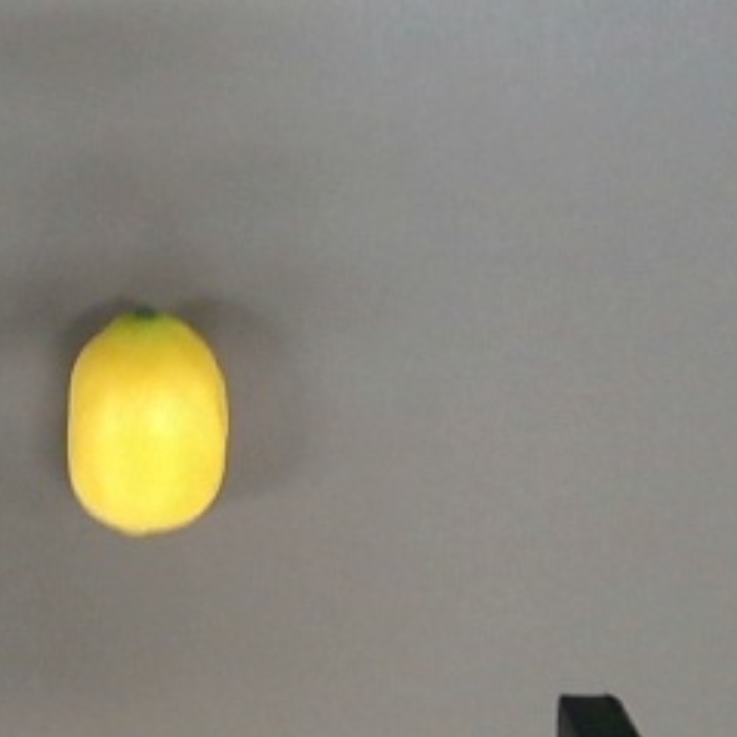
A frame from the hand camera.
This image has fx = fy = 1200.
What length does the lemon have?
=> 3.4 in.
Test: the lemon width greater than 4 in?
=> Nope.
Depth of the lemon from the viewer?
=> 16.9 in.
